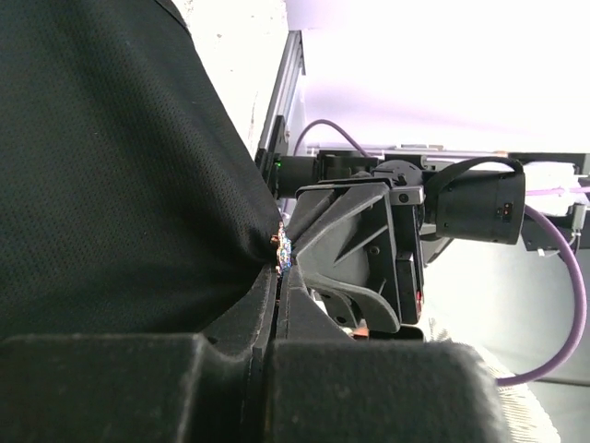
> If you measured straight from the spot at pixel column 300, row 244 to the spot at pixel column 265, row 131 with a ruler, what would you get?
36.2 cm
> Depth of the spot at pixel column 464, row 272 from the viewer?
155.1 cm
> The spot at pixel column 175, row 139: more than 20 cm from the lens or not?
no
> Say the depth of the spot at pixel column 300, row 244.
16.6 cm
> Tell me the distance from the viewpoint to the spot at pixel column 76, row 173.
14.6 cm
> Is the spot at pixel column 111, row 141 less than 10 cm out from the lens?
no
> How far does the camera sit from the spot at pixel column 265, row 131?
49.7 cm
